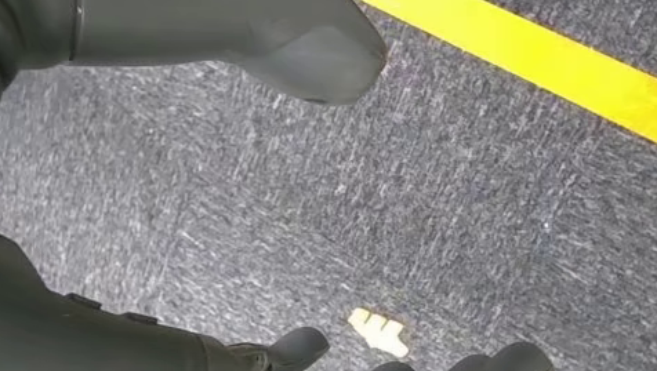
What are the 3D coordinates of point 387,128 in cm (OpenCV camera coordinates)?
(6.0, -5.6, 59.7)

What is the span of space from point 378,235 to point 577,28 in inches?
10.68

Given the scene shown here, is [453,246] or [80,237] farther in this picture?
[80,237]

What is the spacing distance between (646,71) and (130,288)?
657mm

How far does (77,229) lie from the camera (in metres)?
0.836

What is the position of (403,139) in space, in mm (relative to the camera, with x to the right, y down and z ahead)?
(76, -45, 588)

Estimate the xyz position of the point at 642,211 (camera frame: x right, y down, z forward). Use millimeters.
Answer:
(269, 22, 484)

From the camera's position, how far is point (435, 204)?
0.578 meters

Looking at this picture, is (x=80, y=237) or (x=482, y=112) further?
(x=80, y=237)

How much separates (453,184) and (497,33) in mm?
144

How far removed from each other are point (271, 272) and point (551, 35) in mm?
388

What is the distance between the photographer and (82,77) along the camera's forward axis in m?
0.798

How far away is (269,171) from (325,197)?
74mm

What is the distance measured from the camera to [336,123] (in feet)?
2.048

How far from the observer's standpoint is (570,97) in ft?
1.663

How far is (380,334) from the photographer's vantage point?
0.619 m

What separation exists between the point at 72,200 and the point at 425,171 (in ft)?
1.659

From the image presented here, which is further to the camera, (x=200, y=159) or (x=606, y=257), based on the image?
(x=200, y=159)

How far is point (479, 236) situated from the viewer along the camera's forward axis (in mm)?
558

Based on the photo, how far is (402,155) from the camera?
0.591m

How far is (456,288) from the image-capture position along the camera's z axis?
57.4 cm
